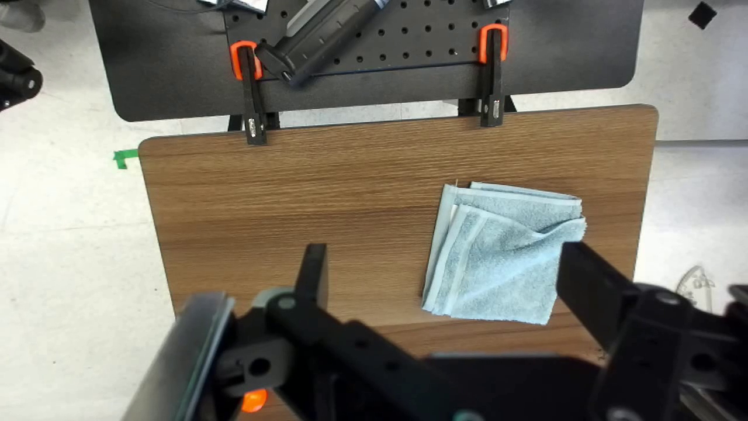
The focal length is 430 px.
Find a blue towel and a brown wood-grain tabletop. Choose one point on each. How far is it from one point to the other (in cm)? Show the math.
Blue towel: at (502, 264), depth ≈ 54.4 cm
Brown wood-grain tabletop: at (280, 193), depth ≈ 52.4 cm
Difference across the image ≈ 29.2 cm
Depth difference = 54.4 - 52.4 = 2.0 cm
Straight-line distance = √(difference across the image² + depth difference²) = √(29.2² + 2.0²) = 29.3 cm
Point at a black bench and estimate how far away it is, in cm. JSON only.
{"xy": [374, 87], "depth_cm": 48.8}
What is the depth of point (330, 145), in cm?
50.9
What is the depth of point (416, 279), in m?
0.571
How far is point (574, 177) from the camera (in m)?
0.534
